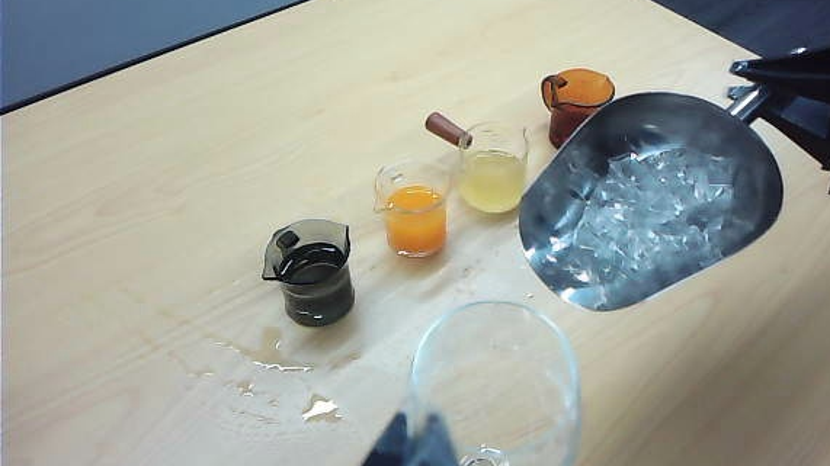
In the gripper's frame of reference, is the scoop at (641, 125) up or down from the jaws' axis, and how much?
down: 9.6 centimetres

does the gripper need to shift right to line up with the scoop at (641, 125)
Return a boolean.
true

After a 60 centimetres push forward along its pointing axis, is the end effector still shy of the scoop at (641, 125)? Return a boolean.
false

